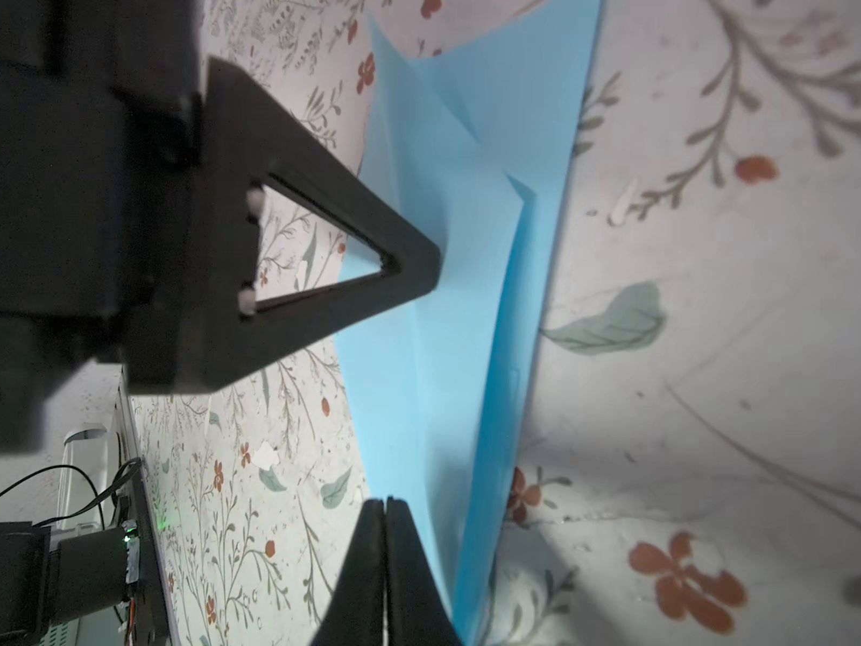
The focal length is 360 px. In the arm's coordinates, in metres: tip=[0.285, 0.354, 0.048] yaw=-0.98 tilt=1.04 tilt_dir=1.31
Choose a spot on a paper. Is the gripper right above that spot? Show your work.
Paper: at (459, 335)
Going straight down, the gripper lands at: (446, 502)
Error right in the image ≈ 0.009 m
Error up in the image ≈ 0.048 m
Image right, in the arm's axes = (cos(yaw), sin(yaw)) = (cos(-0.98), sin(-0.98)) = (0.557, -0.830)
Image up, in the arm's axes = (-sin(yaw), cos(yaw)) = (0.830, 0.557)
Move = error right × image right + error up × image up = 0.009 × (0.557, -0.830) + 0.048 × (0.830, 0.557) = (0.045, 0.019) m
Goal = tip + move = (0.285, 0.354) + (0.045, 0.019) = (0.330, 0.373) m
Distance to move = √(0.045² + 0.019²) = 0.049 m
Lined up (within 0.02 m)? 0.049 ≥ 0.02, so no
